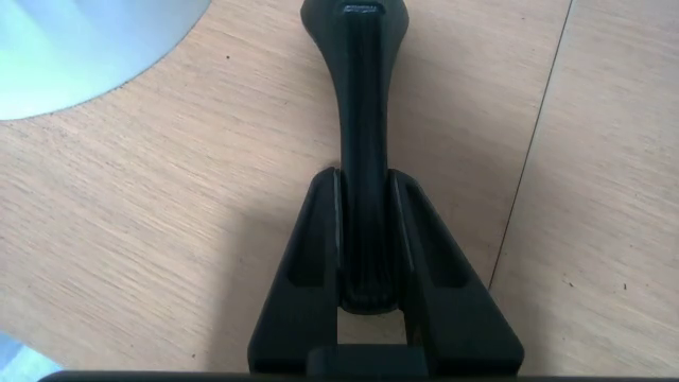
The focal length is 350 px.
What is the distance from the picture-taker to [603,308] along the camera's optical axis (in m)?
0.124

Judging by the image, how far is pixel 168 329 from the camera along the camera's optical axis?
123 mm

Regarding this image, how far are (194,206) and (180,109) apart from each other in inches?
1.80

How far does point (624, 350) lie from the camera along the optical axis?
0.394ft

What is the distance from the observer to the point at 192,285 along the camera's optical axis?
125 millimetres

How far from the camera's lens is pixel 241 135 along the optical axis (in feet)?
0.478

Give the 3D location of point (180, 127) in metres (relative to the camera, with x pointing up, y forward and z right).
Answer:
(0.027, 0.148, -0.067)

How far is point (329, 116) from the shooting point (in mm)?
143

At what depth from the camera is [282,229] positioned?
0.434 feet

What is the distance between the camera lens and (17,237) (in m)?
0.135

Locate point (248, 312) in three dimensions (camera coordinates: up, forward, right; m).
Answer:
(-0.043, 0.122, -0.031)

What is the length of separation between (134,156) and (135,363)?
0.079 m

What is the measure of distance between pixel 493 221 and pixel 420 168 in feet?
0.115

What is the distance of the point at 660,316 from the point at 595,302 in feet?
0.072

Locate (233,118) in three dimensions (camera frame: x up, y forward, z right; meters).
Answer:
(0.031, 0.147, -0.044)

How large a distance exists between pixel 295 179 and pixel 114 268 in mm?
76

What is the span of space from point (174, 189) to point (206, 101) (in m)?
0.041

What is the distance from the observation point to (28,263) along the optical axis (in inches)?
5.19
